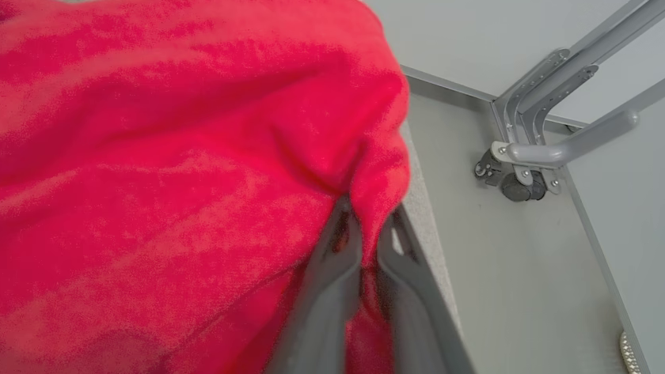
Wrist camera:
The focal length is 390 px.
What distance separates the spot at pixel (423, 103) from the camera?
Depth: 77.9 centimetres.
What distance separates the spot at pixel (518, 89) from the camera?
Depth: 75.4 centimetres.
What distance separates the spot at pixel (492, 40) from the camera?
Depth: 64.9 centimetres.
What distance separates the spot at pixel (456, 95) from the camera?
Depth: 82.9 centimetres.
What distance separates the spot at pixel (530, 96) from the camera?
Depth: 75.0 centimetres.
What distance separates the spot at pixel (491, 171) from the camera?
Depth: 74.7 centimetres.
